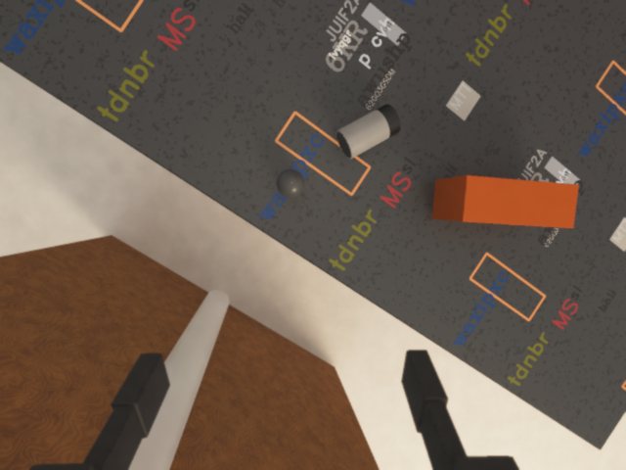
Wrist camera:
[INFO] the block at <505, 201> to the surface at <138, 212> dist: 115.3 centimetres
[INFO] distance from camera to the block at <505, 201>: 33.5 centimetres
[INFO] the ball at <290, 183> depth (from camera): 33.3 centimetres
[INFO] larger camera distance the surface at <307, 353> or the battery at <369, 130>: The surface at <307, 353>
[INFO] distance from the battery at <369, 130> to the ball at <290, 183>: 9.7 centimetres
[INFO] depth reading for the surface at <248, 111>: 34.9 centimetres
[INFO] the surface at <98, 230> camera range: 113.9 centimetres
